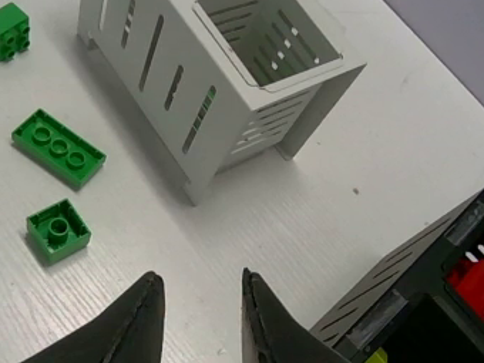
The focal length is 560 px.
Please estimate the real-world length of the bright green rectangular plastic brick at [43, 137], taking its longest visible dimension.
[A] 6.5 cm
[B] 3.9 cm

A

distance from camera to the black container at [403, 311]?
[A] 30.5 cm
[B] 50.4 cm

A

Depth-wise, the bright green rectangular plastic brick at [43, 137] or the white container at [232, 61]: which comes first?
[A] the bright green rectangular plastic brick
[B] the white container

B

